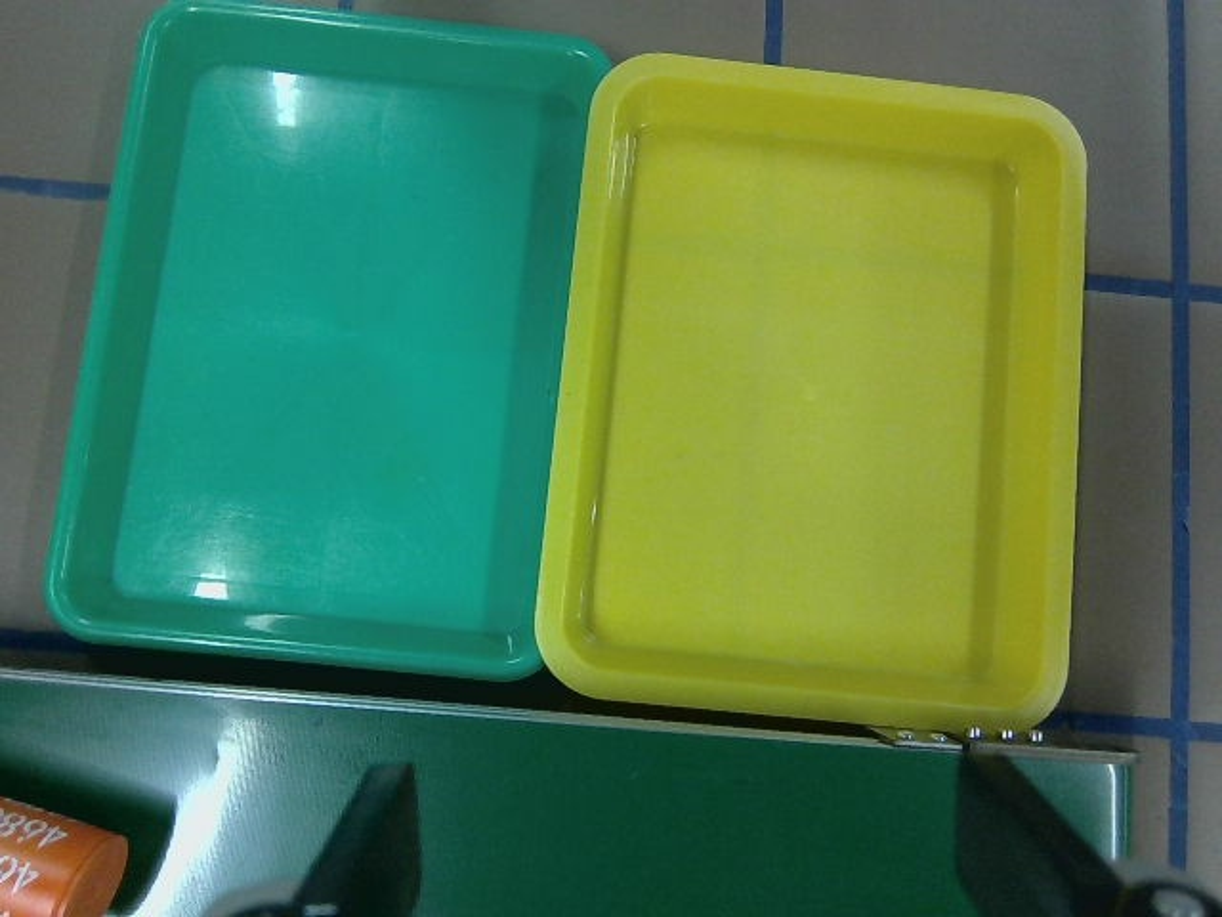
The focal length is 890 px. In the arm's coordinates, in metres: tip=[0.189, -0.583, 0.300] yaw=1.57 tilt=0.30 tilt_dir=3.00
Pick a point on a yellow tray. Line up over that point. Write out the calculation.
Yellow tray: pixel (816, 453)
Going straight down, the gripper lands at: (621, 681)
Error right in the picture ≈ 0.106 m
Error up in the picture ≈ 0.114 m
Picture right, in the arm's axes = (cos(yaw), sin(yaw)) = (cos(1.57), sin(1.57)) = (0.001, 1.000)
Picture up, in the arm's axes = (-sin(yaw), cos(yaw)) = (-1.000, 0.001)
Move = error right × picture right + error up × picture up = 0.106 × (0.001, 1.000) + 0.114 × (-1.000, 0.001) = (-0.114, 0.106) m
New position = tip + move = (0.189, -0.583) + (-0.114, 0.106) = (0.075, -0.477) m
Length of the move = √((-0.114)² + 0.106²) = 0.156 m
Lined up already (within 0.02 m)? 0.156 ≥ 0.02, so no
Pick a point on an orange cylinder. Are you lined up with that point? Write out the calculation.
Orange cylinder: pixel (62, 864)
Going straight down, the gripper lands at: (621, 681)
Error right in the picture ≈ -0.223 m
Error up in the picture ≈ -0.062 m
Picture right, in the arm's axes = (cos(yaw), sin(yaw)) = (cos(1.57), sin(1.57)) = (0.001, 1.000)
Picture up, in the arm's axes = (-sin(yaw), cos(yaw)) = (-1.000, 0.001)
Move = error right × picture right + error up × picture up = -0.223 × (0.001, 1.000) + (-0.062) × (-1.000, 0.001) = (0.062, -0.223) m
New position = tip + move = (0.189, -0.583) + (0.062, -0.223) = (0.251, -0.806) m
Length of the move = √(0.062² + (-0.223)²) = 0.231 m
Lined up (within 0.02 m)? 0.231 ≥ 0.02, so no
